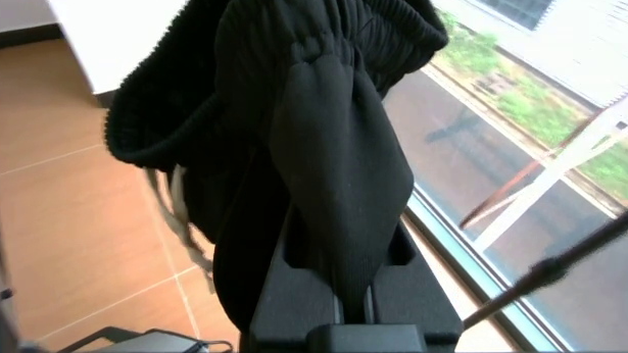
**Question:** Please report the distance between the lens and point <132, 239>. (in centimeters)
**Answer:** Depth: 125.9 cm.

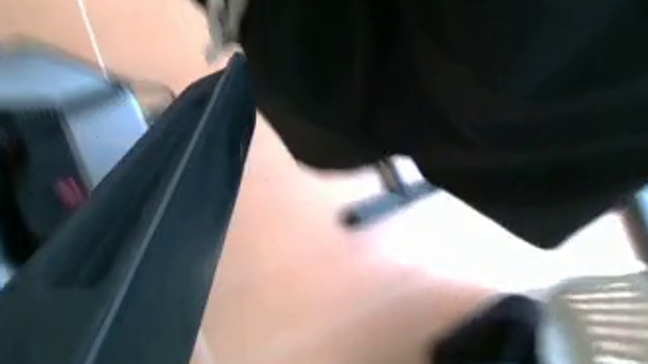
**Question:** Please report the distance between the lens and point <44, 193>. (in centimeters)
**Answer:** Depth: 94.7 cm.

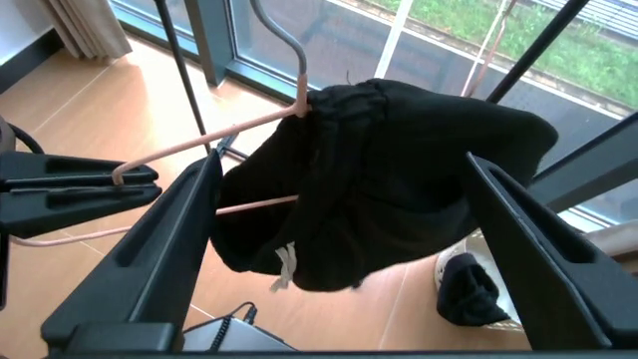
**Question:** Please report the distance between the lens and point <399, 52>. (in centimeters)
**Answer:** Depth: 114.4 cm.

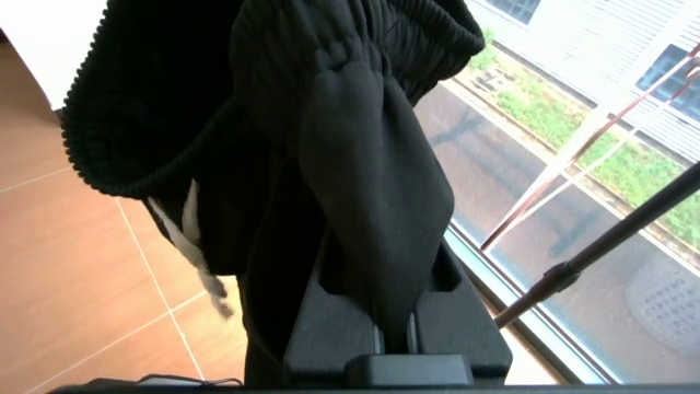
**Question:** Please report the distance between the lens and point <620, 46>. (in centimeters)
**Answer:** Depth: 70.4 cm.

